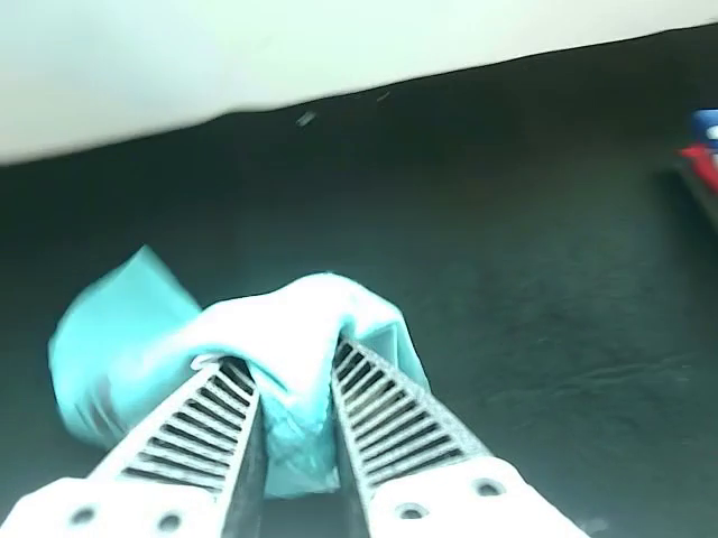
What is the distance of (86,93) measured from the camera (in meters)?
0.520

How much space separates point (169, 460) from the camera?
85 mm

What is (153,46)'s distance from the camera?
48.5 centimetres

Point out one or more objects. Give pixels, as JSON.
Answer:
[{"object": "teal shirt", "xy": [125, 337]}]

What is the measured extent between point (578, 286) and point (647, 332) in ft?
0.188

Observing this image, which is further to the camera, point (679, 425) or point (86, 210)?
point (86, 210)

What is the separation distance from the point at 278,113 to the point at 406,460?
50.8cm

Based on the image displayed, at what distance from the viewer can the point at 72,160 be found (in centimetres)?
56.2

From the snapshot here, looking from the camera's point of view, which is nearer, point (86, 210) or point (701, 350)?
point (701, 350)

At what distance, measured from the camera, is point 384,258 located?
44.1 centimetres

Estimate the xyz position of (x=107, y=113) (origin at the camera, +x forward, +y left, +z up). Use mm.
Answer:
(543, 254, 157)

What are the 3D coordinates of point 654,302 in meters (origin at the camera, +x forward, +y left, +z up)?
(0.387, -0.232, -0.030)

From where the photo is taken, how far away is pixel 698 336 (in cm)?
37.0

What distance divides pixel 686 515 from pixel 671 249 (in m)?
0.195

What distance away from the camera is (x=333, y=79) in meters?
0.534

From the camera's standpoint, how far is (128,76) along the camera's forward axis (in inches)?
20.05

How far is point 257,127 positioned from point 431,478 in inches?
20.04
